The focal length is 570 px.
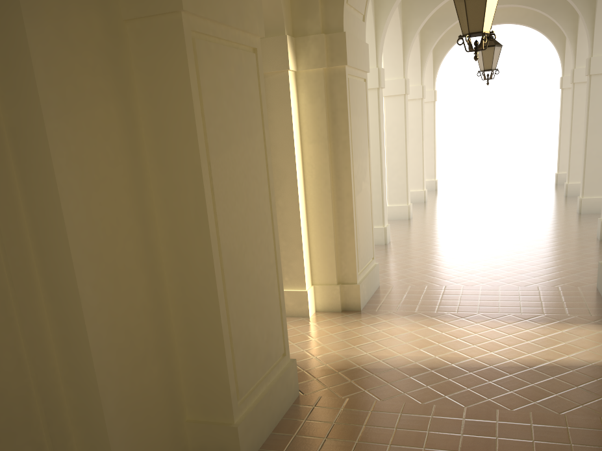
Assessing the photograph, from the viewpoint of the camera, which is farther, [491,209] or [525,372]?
[491,209]

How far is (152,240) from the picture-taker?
14.5ft

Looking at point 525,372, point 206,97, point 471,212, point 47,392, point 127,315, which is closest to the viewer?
point 47,392

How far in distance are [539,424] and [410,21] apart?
13.8 m

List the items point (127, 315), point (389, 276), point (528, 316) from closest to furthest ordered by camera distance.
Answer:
point (127, 315), point (528, 316), point (389, 276)

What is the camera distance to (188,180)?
435cm

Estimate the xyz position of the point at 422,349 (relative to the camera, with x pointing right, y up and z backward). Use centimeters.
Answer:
(153, -155, -702)

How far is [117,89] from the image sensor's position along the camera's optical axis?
4146 millimetres

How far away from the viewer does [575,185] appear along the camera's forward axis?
63.5ft

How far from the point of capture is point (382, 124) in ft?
44.9

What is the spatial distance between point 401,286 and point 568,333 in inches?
130

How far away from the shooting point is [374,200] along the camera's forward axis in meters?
13.8

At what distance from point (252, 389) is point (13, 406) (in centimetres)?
212

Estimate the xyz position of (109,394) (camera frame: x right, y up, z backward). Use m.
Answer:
(-1.33, -1.16, -3.81)

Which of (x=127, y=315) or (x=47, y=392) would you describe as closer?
(x=47, y=392)

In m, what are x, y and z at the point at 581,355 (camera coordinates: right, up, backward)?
(3.25, -1.50, -6.45)

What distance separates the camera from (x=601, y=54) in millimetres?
15255

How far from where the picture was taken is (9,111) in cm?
352

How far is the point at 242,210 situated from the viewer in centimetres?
493

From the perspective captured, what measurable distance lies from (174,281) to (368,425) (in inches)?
90.7

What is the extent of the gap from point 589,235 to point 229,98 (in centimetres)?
1096

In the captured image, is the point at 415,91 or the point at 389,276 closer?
the point at 389,276

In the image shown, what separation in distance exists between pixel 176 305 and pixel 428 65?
2133 centimetres
